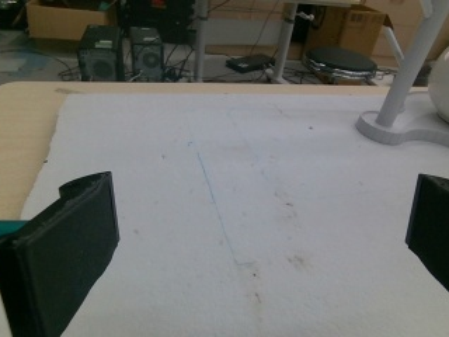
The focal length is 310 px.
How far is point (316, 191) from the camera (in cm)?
27.3
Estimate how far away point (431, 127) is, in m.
0.377
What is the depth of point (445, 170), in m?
0.328
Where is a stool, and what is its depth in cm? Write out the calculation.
Position in the image: (336, 62)
Opposite edges: (305, 56), (374, 76)
Size in pixels = sqrt((374 - 305)**2 + (76 - 56)**2) = 72 px
Actual size ~ 29.8 cm
Depth = focal length * actual size / size in pixels = 310 * 29.8 / 72 = 128.3 cm
